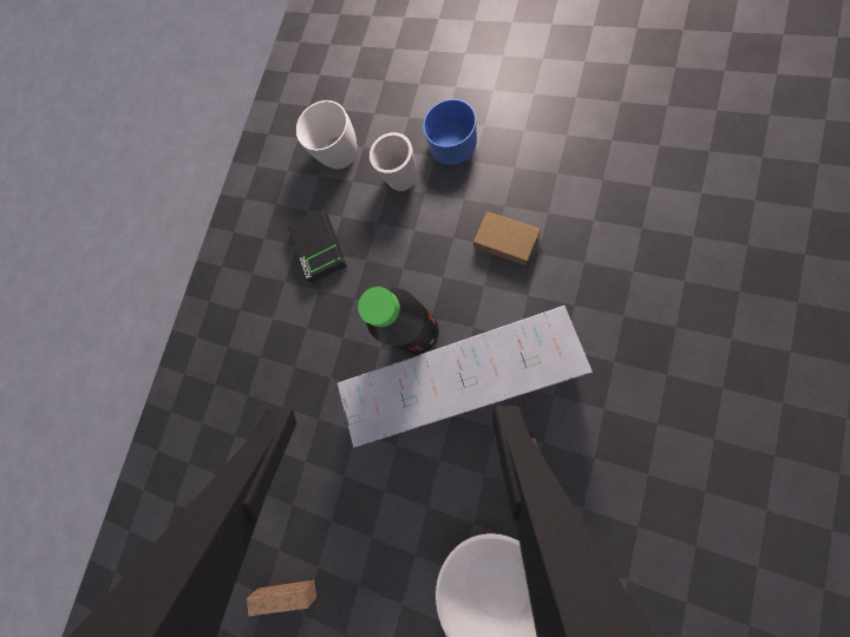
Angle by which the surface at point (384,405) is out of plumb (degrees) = 90°
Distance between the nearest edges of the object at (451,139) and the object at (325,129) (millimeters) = 89mm
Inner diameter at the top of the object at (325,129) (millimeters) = 63mm
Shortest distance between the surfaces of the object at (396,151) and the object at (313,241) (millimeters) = 85mm
